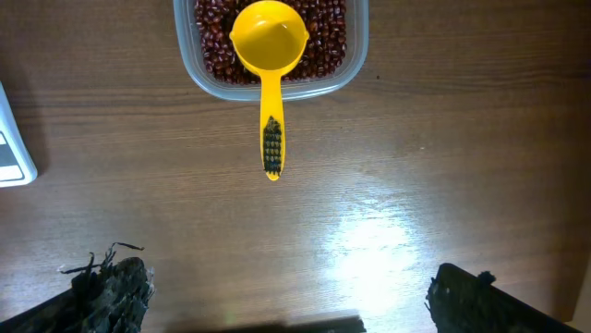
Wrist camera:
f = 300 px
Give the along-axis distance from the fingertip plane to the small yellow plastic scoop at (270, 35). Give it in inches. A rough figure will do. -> 9
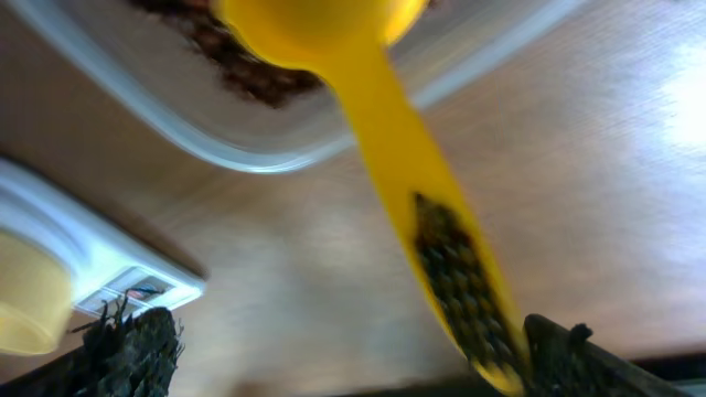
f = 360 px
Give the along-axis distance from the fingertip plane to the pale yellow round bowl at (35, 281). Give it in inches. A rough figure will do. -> 5
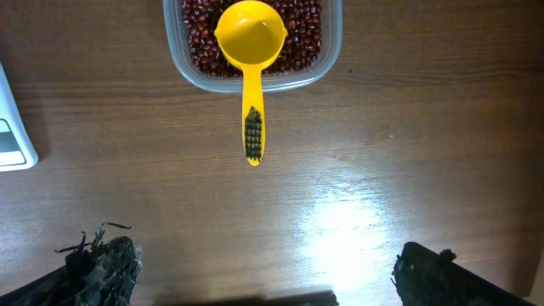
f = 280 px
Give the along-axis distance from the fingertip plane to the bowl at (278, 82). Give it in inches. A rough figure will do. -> 8
